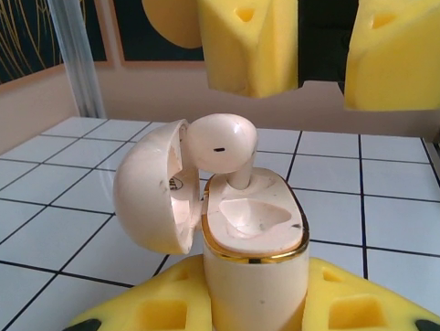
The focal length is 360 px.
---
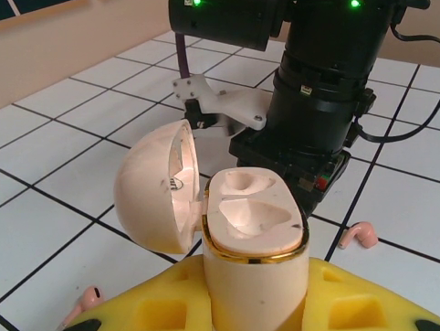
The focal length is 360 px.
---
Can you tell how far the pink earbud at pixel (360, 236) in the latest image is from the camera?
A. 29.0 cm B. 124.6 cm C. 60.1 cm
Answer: A
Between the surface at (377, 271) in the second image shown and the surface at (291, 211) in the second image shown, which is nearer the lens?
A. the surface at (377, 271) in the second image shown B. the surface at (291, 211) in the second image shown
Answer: B
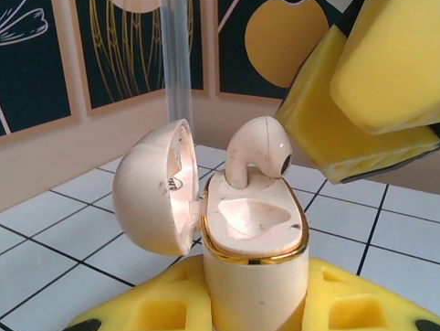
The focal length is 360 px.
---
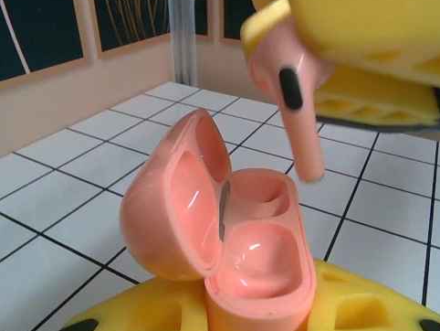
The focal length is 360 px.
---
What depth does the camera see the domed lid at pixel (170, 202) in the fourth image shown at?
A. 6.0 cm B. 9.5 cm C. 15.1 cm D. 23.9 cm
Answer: A
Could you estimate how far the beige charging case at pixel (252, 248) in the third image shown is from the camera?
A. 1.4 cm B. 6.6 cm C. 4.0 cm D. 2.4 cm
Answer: B
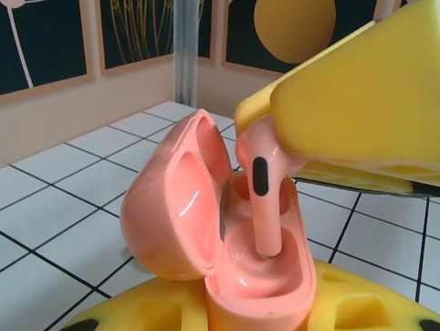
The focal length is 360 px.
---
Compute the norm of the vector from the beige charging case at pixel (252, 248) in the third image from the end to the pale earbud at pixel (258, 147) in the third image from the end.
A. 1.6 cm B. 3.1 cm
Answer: B
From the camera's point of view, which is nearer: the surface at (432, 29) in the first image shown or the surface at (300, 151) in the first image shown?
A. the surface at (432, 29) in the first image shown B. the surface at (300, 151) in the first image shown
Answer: A
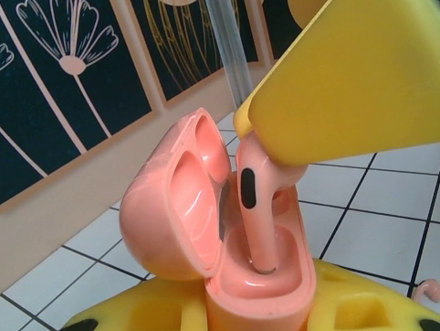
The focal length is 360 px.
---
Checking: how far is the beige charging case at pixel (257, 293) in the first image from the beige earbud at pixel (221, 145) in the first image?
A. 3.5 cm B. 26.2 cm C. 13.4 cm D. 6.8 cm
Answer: A
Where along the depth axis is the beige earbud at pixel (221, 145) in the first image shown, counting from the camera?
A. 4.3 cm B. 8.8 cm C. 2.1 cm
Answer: B
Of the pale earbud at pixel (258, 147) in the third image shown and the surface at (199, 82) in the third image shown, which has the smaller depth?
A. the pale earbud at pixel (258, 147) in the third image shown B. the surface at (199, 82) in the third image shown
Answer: A
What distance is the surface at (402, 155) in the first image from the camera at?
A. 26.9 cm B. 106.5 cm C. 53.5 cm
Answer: C
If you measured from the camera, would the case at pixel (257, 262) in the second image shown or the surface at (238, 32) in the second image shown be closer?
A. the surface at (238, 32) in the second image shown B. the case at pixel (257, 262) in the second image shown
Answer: B
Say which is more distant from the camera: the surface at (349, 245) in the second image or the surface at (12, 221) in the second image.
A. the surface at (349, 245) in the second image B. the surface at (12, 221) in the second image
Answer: B
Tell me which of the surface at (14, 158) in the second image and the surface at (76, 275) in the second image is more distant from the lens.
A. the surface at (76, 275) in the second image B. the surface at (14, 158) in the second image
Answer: B
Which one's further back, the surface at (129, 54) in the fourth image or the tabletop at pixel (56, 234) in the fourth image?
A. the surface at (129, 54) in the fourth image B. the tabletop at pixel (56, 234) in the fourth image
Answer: A
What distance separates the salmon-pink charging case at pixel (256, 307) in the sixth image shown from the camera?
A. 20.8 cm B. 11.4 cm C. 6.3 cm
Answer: C
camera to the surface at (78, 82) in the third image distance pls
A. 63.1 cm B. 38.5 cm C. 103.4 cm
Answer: A
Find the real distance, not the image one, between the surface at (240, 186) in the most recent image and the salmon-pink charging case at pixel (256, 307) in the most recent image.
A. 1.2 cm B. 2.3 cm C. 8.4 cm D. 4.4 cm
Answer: B
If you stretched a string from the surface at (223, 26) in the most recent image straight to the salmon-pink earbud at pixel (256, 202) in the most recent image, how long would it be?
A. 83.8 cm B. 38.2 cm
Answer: A
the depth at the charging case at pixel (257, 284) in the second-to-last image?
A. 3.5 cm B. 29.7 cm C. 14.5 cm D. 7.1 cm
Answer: D
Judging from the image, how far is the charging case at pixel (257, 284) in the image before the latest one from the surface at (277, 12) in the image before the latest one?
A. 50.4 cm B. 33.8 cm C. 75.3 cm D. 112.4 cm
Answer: C
